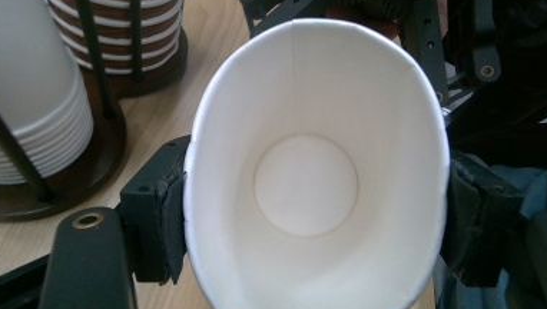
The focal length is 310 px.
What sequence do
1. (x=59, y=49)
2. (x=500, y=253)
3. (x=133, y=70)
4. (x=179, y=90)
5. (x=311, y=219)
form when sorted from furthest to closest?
(x=179, y=90) > (x=133, y=70) > (x=59, y=49) > (x=311, y=219) > (x=500, y=253)

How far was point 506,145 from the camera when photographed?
12.35 inches

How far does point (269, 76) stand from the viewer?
0.304ft

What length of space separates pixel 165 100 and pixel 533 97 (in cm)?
33.4

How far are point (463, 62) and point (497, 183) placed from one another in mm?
100

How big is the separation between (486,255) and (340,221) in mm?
53

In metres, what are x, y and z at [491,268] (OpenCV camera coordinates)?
(0.050, 0.026, 0.072)

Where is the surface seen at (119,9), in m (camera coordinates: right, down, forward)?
(-0.090, -0.085, 0.178)

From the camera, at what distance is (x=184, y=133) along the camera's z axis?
0.756ft

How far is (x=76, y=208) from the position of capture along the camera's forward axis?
0.595 feet

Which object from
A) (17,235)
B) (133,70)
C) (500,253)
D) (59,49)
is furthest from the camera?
(133,70)

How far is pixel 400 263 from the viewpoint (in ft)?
0.266

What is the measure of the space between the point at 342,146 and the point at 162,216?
76 mm

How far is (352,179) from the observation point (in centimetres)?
11.9

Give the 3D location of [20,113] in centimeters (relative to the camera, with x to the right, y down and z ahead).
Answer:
(-11.2, -1.8, 13.4)

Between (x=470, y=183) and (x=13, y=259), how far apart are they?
0.682ft

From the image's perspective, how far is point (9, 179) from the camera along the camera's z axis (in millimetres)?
161

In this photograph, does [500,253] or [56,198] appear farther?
[56,198]

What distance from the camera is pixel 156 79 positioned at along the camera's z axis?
0.768 feet

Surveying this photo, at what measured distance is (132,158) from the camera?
208mm

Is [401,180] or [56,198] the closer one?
[401,180]

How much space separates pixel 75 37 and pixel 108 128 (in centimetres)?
6.1
